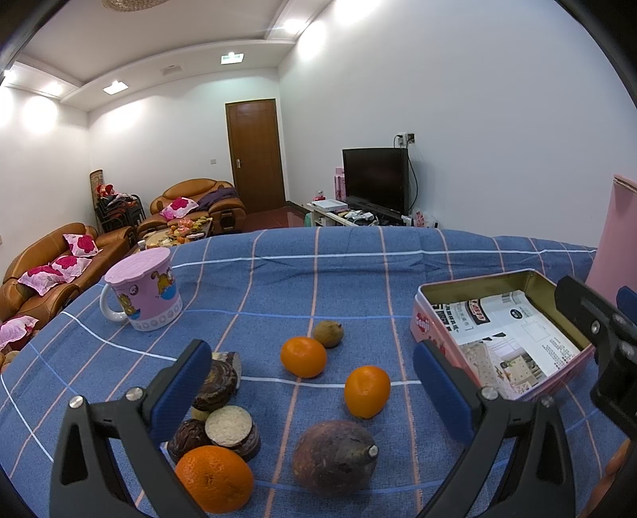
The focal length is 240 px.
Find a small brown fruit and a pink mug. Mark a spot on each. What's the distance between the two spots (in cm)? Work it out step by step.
Small brown fruit: at (328, 331), depth: about 22.1 cm
Pink mug: at (142, 283), depth: about 23.6 cm
Difference in the image plane: about 21.7 cm
Depth difference = 23.6 - 22.1 = 1.5 cm
Total distance = sqrt(difference in the image plane^2 + depth difference^2) = sqrt(21.7^2 + 1.5^2) = 21.8 cm
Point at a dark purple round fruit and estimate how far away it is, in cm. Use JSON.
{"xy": [335, 457], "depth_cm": 9.6}
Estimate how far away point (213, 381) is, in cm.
14.7
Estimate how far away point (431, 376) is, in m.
0.086
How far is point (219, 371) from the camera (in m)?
0.156
